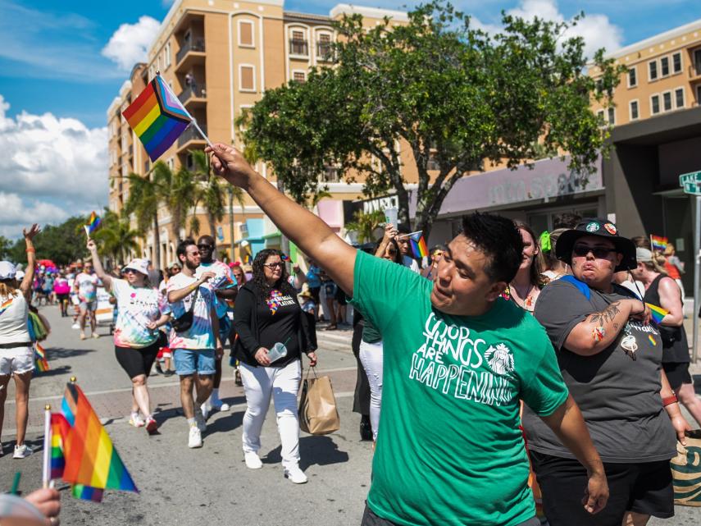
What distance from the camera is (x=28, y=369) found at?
6541 millimetres

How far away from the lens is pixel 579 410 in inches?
101

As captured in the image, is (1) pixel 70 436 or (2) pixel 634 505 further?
(2) pixel 634 505

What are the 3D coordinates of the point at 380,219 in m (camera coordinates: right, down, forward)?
(1.11, -1.59, 24.36)

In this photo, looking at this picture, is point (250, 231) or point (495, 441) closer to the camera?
point (495, 441)

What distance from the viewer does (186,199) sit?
124 feet

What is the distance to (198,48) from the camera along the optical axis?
1748 inches

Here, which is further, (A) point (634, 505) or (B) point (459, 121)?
(B) point (459, 121)

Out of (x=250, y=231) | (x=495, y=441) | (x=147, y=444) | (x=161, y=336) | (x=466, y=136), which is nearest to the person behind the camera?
(x=495, y=441)

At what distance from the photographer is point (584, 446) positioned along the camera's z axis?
8.40 feet

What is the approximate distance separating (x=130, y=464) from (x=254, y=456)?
3.97ft

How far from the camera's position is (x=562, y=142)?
52.6 feet

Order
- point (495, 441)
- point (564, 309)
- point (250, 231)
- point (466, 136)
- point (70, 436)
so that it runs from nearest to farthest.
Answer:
point (70, 436)
point (495, 441)
point (564, 309)
point (466, 136)
point (250, 231)

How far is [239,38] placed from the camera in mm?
45356

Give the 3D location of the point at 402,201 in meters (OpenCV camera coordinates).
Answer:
(1.41, -1.68, 18.13)

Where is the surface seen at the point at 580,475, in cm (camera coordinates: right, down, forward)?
(102, 94, 297)

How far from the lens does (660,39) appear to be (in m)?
51.6

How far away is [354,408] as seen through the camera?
22.3 feet

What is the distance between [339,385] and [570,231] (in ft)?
22.8

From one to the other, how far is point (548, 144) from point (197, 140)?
32.6 m

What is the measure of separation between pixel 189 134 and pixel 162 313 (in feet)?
137

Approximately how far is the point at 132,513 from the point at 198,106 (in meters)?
42.8

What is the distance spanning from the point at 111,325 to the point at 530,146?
12.9m
